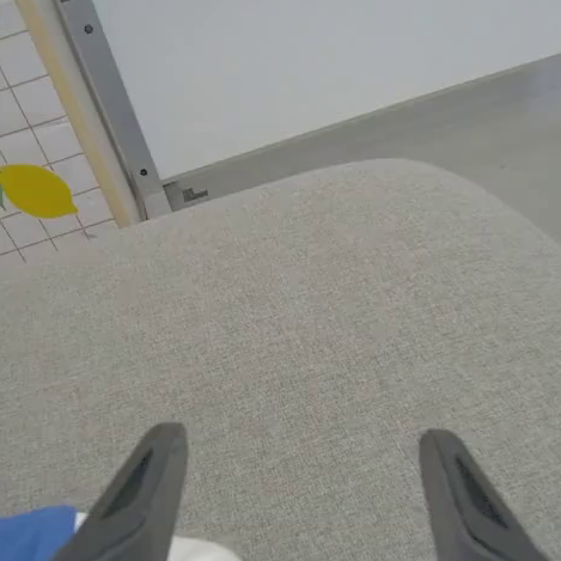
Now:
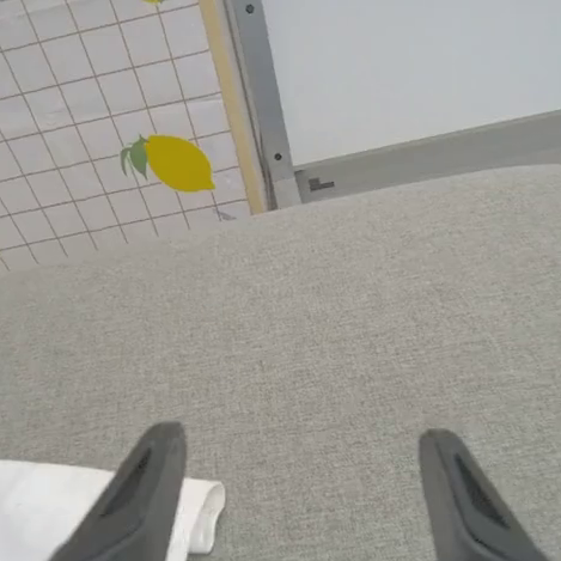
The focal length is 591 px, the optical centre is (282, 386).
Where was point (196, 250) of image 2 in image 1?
[23, 284]
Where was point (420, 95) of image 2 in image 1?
[274, 98]
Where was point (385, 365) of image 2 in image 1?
[194, 376]
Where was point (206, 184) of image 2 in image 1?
[68, 208]
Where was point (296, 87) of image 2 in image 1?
[150, 103]
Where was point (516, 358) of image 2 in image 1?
[314, 353]
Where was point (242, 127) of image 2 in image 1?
[95, 148]
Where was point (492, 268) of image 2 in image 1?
[297, 269]
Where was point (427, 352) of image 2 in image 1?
[233, 358]
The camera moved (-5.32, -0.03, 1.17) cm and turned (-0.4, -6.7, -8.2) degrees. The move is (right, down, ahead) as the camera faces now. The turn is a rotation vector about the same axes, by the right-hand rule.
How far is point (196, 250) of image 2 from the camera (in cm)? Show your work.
Same point in image 1: (23, 284)
Lens distortion: small
Without the rotation = (23, 284) rotated by (0.4, 6.7, 8.2) degrees = (118, 254)
Shift in x = 118 − 196 = -78 px
Pixels from centre = 118 − 282 = -164 px
Depth = (focal length × move right − pixels from centre × move ahead) ÷ shift = (591 × (-5.32) − (-164) × 1.17) ÷ (-78) = (-3144.12 − (-191.88)) ÷ (-78) = -2952.24 ÷ (-78) = 37.8 cm
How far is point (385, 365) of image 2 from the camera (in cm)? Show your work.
Same point in image 1: (194, 376)
Lens distortion: small
Without the rotation = (194, 376) rotated by (0.4, 6.7, 8.2) degrees = (266, 365)
Shift in x = 266 − 385 = -119 px
Pixels from centre = 266 − 282 = -16 px
Depth = (focal length × move right − pixels from centre × move ahead) ÷ shift = (591 × (-5.32) − (-16) × 1.17) ÷ (-119) = (-3144.12 − (-18.72)) ÷ (-119) = -3125.4 ÷ (-119) = 26.3 cm
